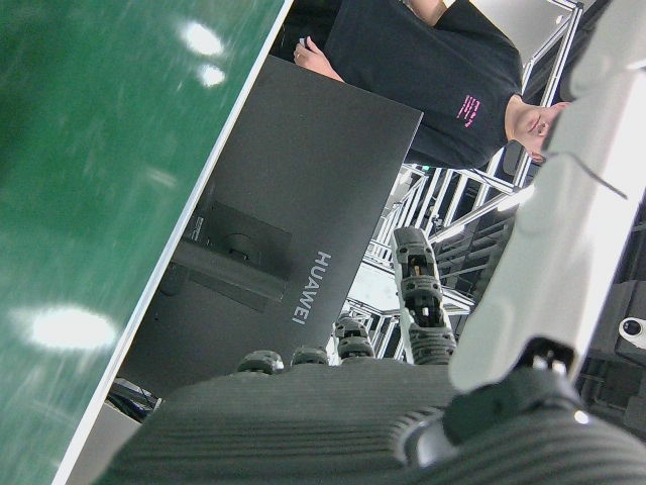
How far away does the point at (390, 152) sit from the point where this was shot?
(A) 168 mm
(B) 316 mm
(C) 89 mm
(D) 594 mm
(D) 594 mm
Which of the two, the point at (352, 140) or the point at (162, 259), is further from the camera?
(A) the point at (162, 259)
(B) the point at (352, 140)
(B) the point at (352, 140)
what's the real distance the point at (268, 17) to the point at (162, 259)
(A) 155 mm
(B) 82 mm
(C) 43 mm
(D) 292 mm
(A) 155 mm
Distance of the point at (352, 140) relative to the point at (291, 190)?
(A) 59 mm
(B) 103 mm
(B) 103 mm
is the camera less than 270 mm away from the point at (210, 303)
(A) Yes
(B) No
(B) No
How far does the camera sit from the point at (291, 190)?
(A) 622 mm
(B) 2762 mm
(C) 1311 mm
(A) 622 mm
